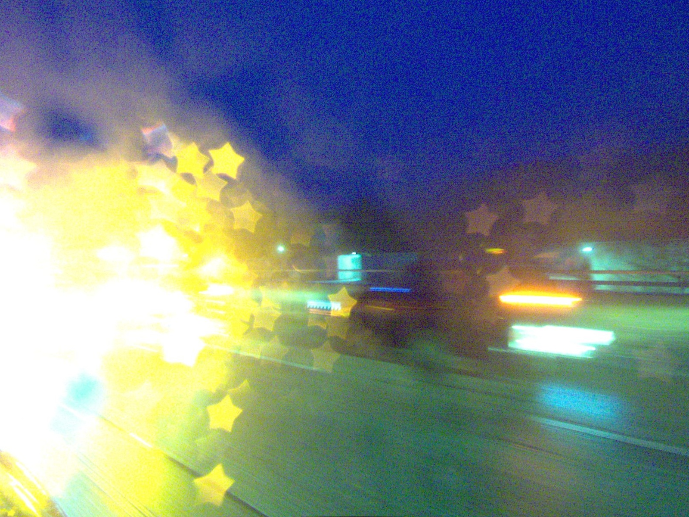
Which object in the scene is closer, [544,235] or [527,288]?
[527,288]

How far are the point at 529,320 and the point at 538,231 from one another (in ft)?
117

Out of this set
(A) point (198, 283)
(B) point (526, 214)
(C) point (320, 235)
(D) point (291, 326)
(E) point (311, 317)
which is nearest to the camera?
(A) point (198, 283)

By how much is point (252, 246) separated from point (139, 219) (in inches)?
2048

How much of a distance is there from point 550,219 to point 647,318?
32.4 metres

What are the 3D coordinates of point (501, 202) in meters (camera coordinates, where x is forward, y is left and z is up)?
(38.82, -14.38, 4.95)

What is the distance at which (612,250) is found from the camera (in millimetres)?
44996

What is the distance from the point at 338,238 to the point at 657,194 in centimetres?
4530

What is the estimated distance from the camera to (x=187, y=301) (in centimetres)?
616

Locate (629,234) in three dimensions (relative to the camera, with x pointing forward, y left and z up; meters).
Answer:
(42.19, -28.57, 2.38)

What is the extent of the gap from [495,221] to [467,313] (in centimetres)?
3512

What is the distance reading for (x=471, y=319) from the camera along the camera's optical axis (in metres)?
5.15

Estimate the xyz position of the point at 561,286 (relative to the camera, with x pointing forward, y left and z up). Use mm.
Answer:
(4475, -2296, -289)

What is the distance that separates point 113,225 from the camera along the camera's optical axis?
2682cm

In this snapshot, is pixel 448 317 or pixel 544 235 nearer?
pixel 448 317

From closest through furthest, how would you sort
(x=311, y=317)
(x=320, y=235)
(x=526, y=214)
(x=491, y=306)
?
(x=491, y=306) < (x=311, y=317) < (x=526, y=214) < (x=320, y=235)

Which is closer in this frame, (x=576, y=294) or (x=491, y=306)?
(x=576, y=294)

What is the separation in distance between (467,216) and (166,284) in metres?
34.9

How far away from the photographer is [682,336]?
18.9 ft

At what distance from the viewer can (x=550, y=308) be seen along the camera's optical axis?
4.58m

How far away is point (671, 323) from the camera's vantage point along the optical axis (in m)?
5.90

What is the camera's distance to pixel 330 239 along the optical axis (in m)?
67.4

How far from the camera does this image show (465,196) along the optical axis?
142 ft
